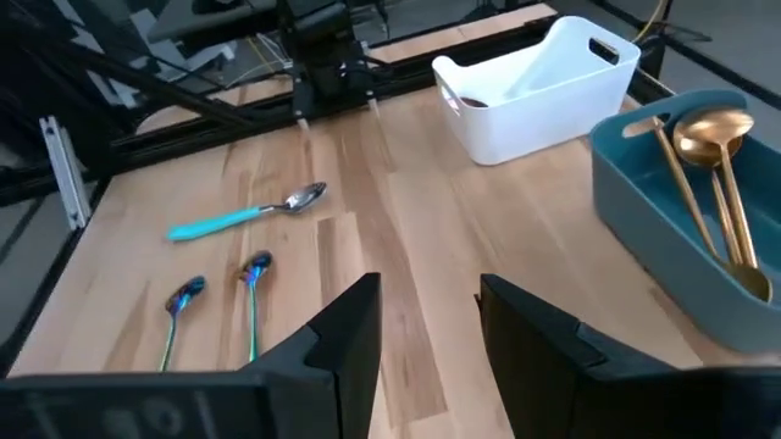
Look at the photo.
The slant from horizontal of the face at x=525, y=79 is 73 degrees.
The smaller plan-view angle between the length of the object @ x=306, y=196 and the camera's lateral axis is 13 degrees.
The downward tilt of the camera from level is 46 degrees.
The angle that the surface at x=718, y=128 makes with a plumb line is 70 degrees.
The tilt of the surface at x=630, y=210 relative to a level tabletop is 81 degrees.
